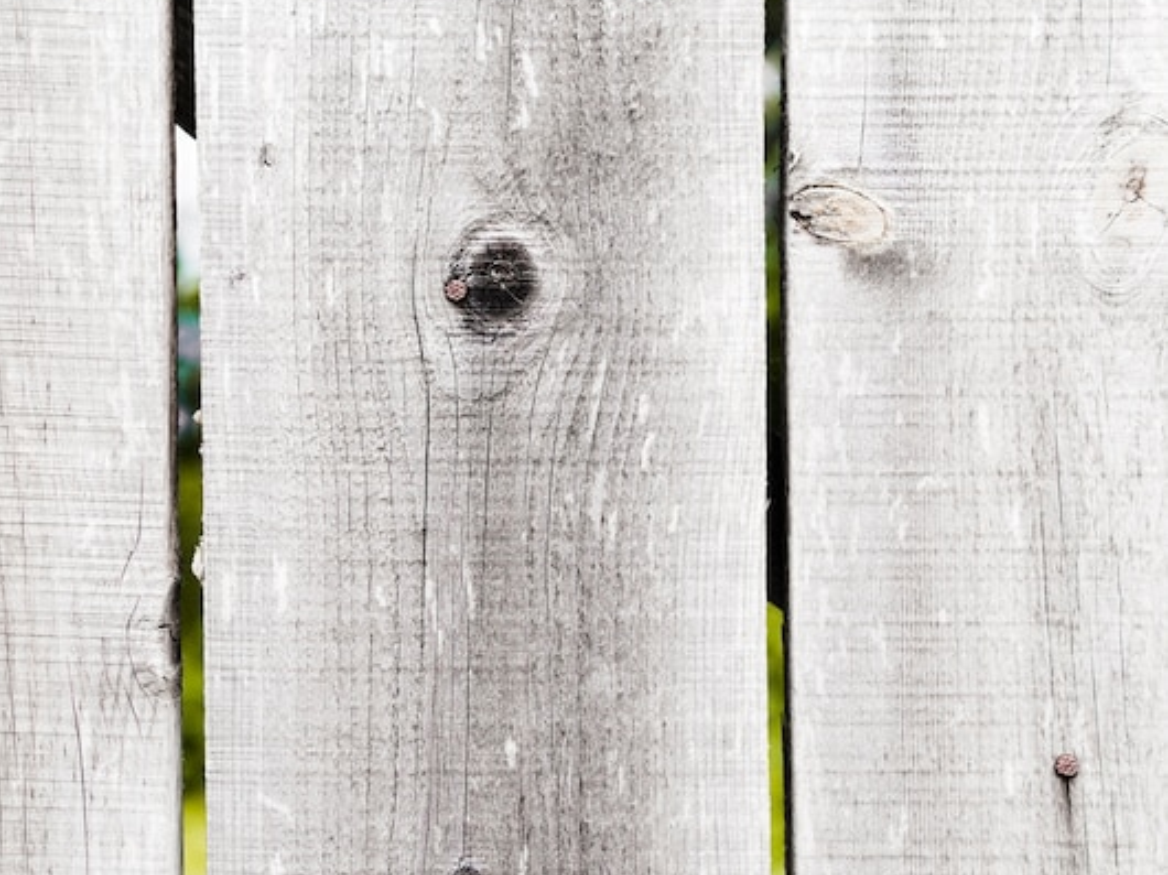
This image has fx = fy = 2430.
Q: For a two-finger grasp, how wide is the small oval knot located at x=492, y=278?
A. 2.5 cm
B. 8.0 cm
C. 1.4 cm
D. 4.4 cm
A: A
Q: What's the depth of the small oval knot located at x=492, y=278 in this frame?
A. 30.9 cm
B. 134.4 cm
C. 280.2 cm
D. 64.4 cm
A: D
